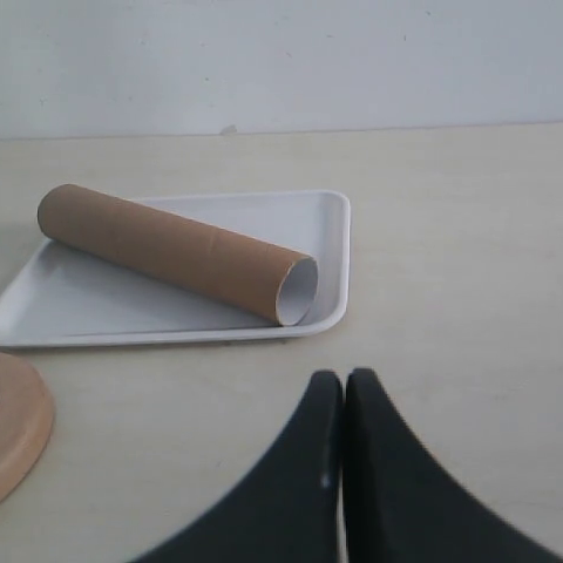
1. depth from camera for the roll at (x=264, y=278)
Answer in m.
0.374 m
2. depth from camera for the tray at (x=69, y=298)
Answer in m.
0.451 m
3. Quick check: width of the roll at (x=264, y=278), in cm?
5.0 cm
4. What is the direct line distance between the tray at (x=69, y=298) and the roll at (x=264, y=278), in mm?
180 mm
